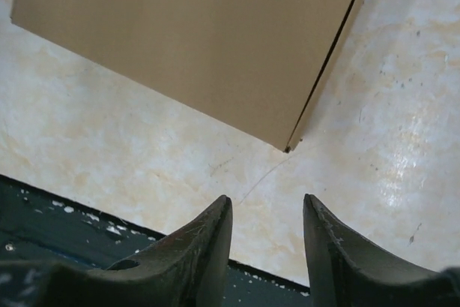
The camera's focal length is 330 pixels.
What is the projected distance from the fingertips to the cardboard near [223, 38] along the approach direction, in centimetres?
approximately 13.5 cm
How far to the side of the end effector does the cardboard lie, in centimetres?
left by 3.4 cm
